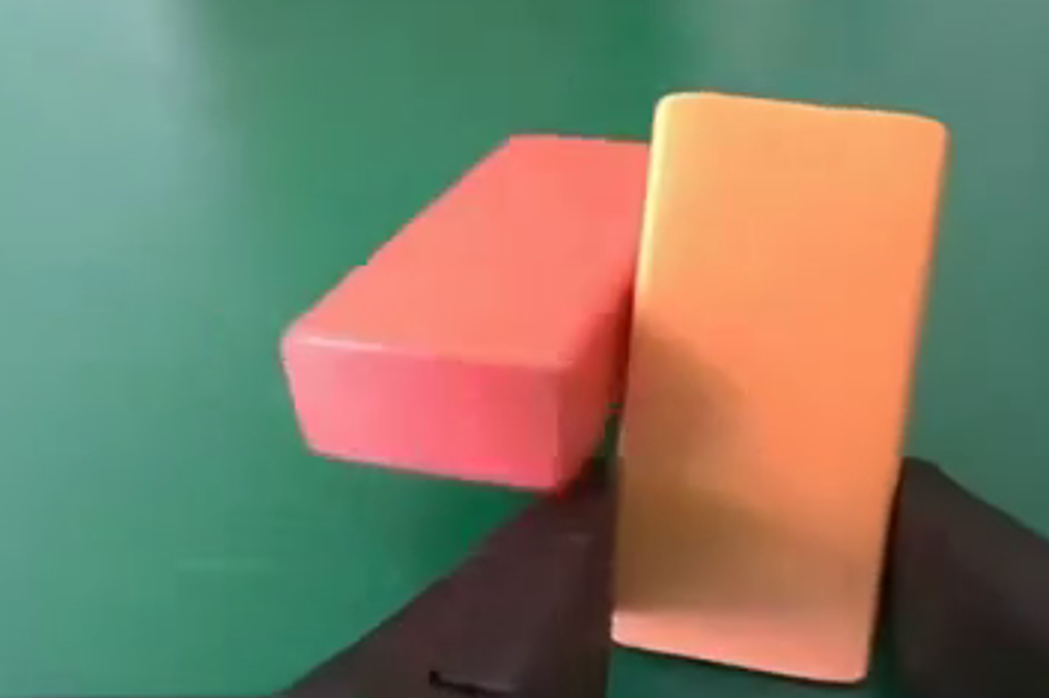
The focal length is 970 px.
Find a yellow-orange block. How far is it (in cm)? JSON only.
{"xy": [794, 189], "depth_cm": 9.4}
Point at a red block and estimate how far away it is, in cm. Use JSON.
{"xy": [457, 353], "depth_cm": 8.6}
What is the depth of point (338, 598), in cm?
11.0
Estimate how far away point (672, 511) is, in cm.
9.9
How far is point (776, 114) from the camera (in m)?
0.094
